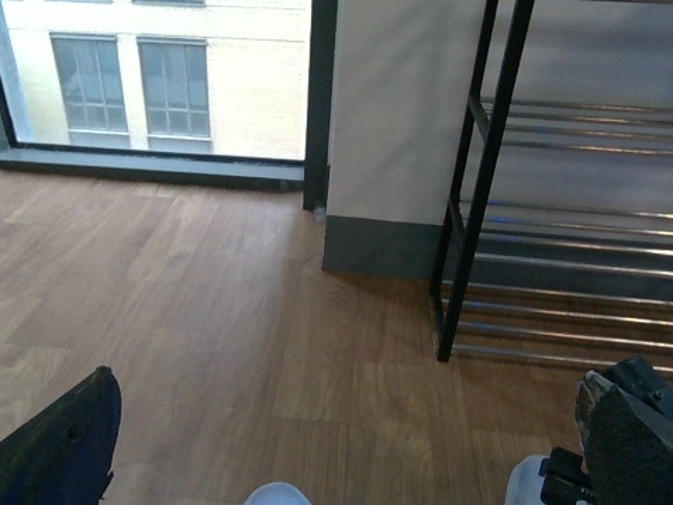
Question: Compare the depth of the surface at (x=35, y=166) and the surface at (x=265, y=463). Which is farther?
Answer: surface at (x=35, y=166)

Question: Compare the depth of the surface at (x=323, y=376) and the surface at (x=331, y=187). Which is farther?
Answer: surface at (x=331, y=187)

Question: Compare the depth of the surface at (x=141, y=116) and the surface at (x=54, y=467). Which is farther?
Answer: surface at (x=141, y=116)

Question: Next, the distance between the surface at (x=141, y=116) and the surface at (x=265, y=463). [cm]
Answer: 112.2

Question: From the camera, how far is the surface at (x=147, y=252), in cm?
Answer: 110.5

Question: Checking: how far is the surface at (x=54, y=467) from the surface at (x=147, y=252), in cm?
Answer: 108.8

